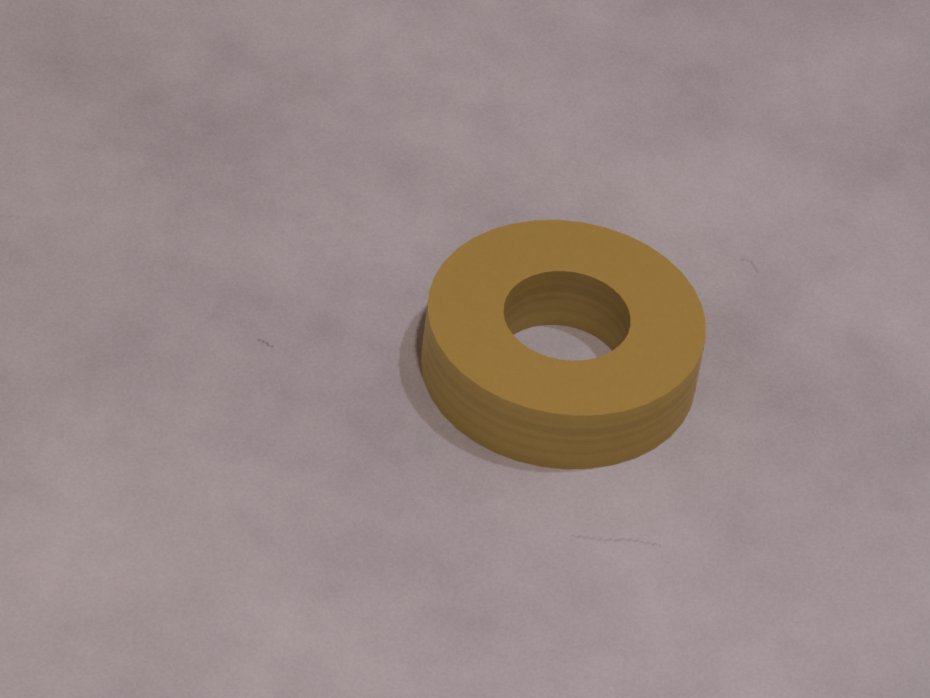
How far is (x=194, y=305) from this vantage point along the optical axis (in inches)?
40.03

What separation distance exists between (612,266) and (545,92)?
9.1 cm

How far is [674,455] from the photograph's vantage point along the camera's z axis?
3.266 ft

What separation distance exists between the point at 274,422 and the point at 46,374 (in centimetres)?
5.8

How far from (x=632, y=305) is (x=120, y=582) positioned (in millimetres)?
151

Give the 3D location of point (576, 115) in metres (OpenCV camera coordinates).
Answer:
(0.030, -0.063, 1.084)

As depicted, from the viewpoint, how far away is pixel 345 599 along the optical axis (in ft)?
3.119

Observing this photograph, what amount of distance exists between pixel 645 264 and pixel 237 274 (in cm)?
10.5

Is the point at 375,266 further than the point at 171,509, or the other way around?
the point at 375,266

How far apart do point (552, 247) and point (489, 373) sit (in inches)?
1.95

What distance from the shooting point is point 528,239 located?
1.018 m

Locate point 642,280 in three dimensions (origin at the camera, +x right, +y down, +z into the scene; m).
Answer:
(0.045, -0.017, 1.012)

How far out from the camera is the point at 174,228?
3.400ft

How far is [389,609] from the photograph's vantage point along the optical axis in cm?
95.0

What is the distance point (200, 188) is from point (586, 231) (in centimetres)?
10.4

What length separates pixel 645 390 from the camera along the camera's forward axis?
0.984 metres

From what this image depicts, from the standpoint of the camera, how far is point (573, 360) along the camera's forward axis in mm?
1016

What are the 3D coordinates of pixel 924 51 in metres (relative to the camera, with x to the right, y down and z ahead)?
(0.128, -0.083, 1.117)

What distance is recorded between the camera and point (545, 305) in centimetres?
101.9
